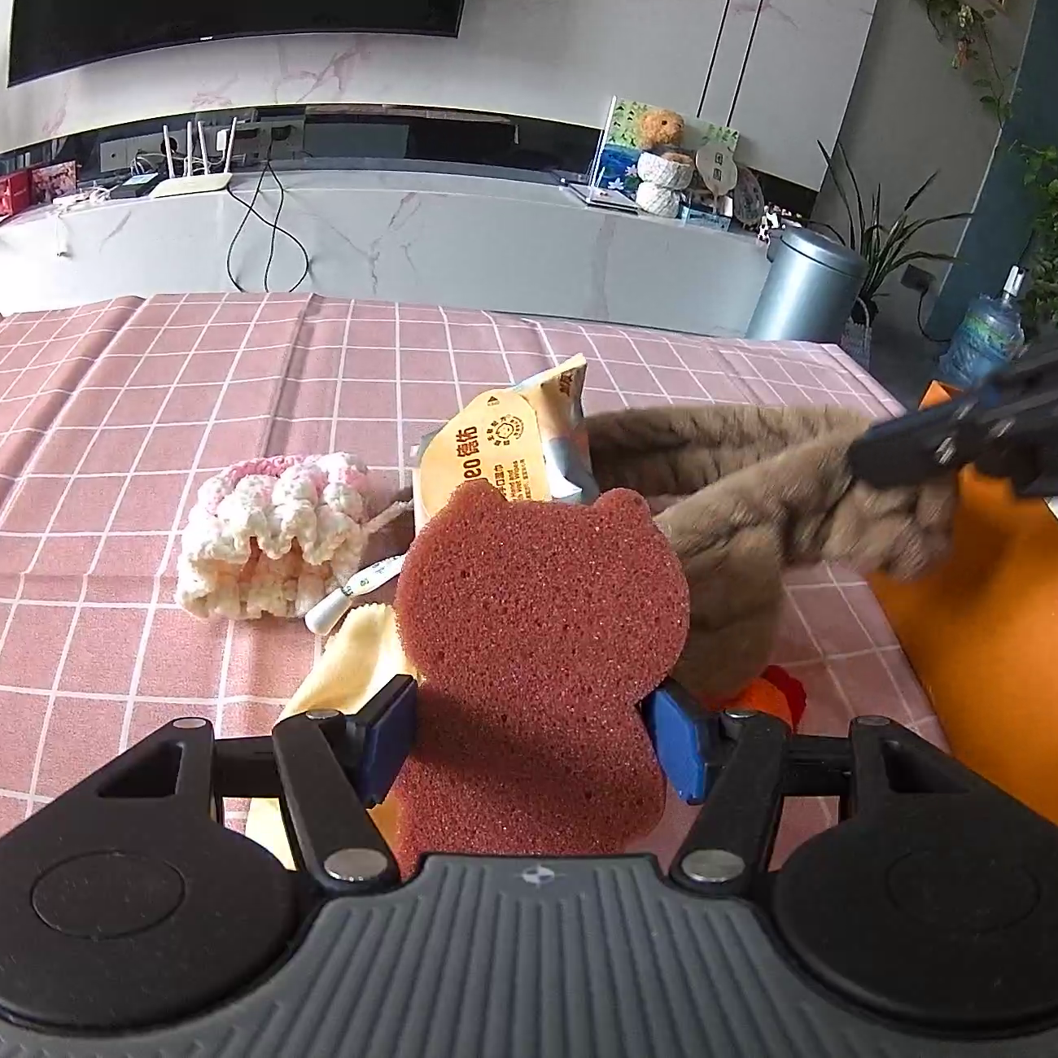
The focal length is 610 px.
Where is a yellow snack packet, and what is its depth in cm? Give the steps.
Pixel: (502, 448)
Edges: (419, 458), (584, 427)
Size in pixels = sqrt((584 - 419)^2 + (458 - 427)^2) = 168 px
Real size ≈ 6.4 cm
Depth = focal length * real size / size in pixels = 610 * 6.4 / 168 = 23.2 cm
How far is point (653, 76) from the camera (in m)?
1.221
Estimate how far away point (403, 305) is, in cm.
46.2
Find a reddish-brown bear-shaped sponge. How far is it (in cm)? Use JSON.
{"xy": [535, 619], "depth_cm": 13.2}
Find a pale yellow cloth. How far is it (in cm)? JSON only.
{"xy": [356, 660], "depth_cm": 15.7}
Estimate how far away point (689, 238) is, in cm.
135.5
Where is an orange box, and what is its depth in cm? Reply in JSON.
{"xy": [1023, 652], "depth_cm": 19.9}
